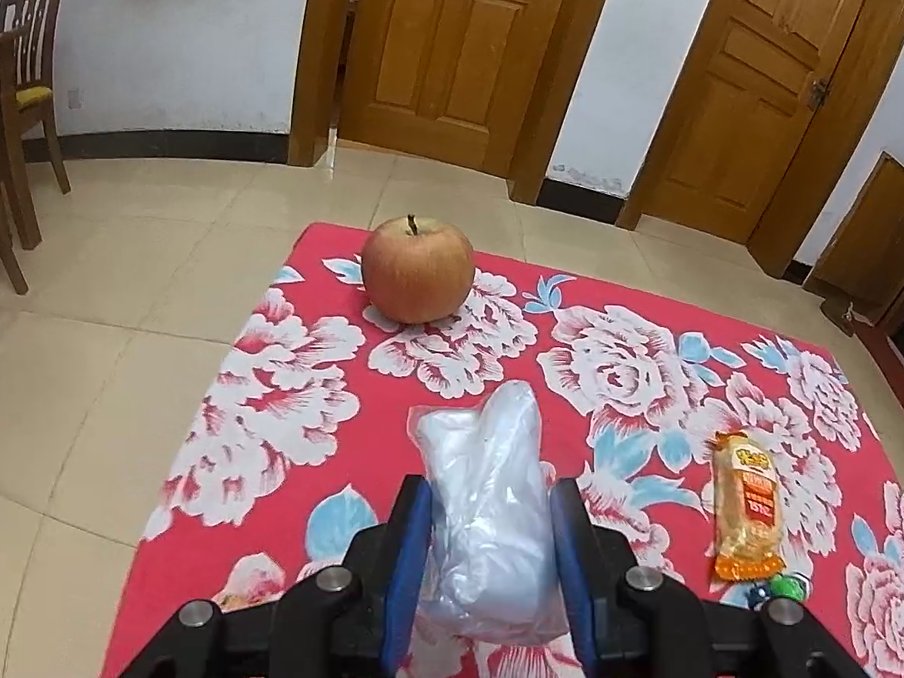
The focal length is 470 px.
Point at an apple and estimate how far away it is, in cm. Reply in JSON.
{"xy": [418, 263], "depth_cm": 25.9}
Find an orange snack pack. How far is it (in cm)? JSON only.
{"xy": [747, 510], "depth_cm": 22.7}
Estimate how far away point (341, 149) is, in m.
1.77
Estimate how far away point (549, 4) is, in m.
1.36
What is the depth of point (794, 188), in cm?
186.8
